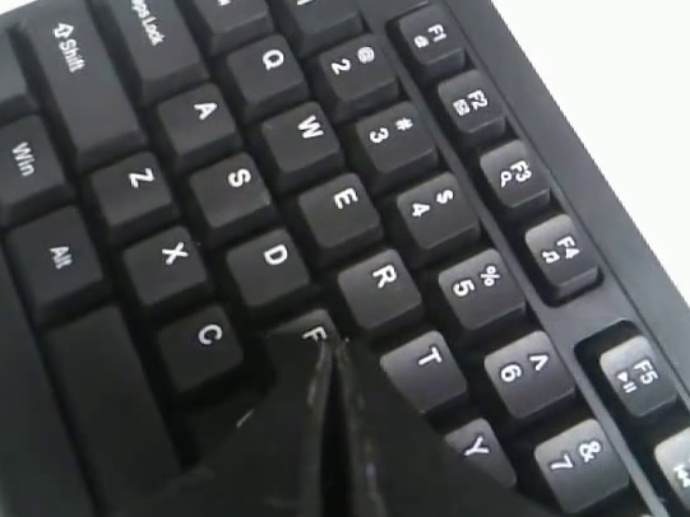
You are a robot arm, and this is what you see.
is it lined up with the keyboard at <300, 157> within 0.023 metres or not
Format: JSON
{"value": false}
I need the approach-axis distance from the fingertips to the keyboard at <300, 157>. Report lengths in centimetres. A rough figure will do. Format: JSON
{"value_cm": 3}
